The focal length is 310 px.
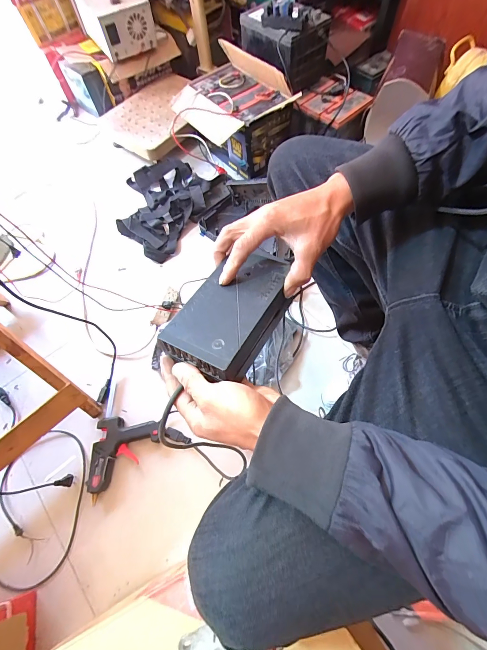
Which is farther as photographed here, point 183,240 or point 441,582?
point 183,240

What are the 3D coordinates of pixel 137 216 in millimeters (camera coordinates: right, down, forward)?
(-336, -346, 975)

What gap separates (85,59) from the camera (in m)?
1.039

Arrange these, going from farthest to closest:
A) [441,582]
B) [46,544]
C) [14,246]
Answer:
[14,246], [46,544], [441,582]

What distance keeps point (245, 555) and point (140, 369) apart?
2.075 ft

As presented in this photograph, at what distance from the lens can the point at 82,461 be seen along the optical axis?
2.371 ft

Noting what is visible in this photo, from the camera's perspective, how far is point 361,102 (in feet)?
3.262

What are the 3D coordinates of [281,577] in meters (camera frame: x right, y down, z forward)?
(0.031, 0.202, 0.246)

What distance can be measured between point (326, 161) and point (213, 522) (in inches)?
18.91

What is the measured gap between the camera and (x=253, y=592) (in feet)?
0.793

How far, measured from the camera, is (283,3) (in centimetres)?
87.4

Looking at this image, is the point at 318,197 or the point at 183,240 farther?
the point at 183,240

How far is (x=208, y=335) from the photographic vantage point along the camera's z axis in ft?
1.077

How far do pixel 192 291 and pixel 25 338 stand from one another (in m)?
0.486

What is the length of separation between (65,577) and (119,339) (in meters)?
0.514

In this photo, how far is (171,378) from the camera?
0.338 m

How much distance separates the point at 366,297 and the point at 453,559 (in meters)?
0.441

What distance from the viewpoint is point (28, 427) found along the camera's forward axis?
2.135 ft

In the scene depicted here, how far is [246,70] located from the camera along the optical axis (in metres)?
0.988

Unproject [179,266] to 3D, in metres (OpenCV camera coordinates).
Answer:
(-0.193, -0.175, 0.927)

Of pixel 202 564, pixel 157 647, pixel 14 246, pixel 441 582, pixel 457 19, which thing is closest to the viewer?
pixel 441 582

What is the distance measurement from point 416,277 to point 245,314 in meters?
0.217

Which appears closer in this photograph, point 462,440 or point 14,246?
point 462,440
